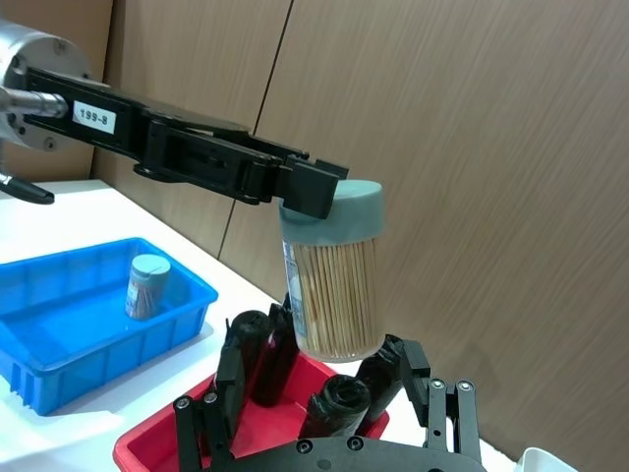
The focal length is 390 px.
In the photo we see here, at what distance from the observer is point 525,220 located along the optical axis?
492mm

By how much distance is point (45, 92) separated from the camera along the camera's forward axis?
6.67 inches

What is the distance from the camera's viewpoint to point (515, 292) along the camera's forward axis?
0.51 m

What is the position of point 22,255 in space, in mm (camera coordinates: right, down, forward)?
(-438, 28, 578)

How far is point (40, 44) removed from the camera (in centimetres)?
17.7

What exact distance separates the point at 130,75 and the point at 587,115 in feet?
2.60

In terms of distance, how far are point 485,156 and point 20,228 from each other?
72.4 cm

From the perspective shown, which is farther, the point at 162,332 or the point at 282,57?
the point at 282,57

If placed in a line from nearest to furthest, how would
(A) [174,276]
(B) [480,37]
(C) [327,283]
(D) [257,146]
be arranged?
(C) [327,283] < (D) [257,146] < (B) [480,37] < (A) [174,276]

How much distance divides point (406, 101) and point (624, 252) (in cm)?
32.4

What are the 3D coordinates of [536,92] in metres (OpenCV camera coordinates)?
(0.269, -0.173, 0.462)

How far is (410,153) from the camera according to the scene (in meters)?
0.55

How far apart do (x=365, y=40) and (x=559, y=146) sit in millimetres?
294

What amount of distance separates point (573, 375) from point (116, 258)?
25.50 inches

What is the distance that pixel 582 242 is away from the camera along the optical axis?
1.528 ft

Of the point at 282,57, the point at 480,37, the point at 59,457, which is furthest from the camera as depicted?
the point at 282,57

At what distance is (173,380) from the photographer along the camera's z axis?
0.47 m

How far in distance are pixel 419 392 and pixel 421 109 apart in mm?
468

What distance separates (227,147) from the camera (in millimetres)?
142

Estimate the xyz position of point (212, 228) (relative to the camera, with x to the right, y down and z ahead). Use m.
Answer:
(-0.194, -0.015, 0.753)

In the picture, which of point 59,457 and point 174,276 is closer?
point 59,457

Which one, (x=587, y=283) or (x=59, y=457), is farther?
(x=587, y=283)

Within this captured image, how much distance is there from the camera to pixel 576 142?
0.45 meters
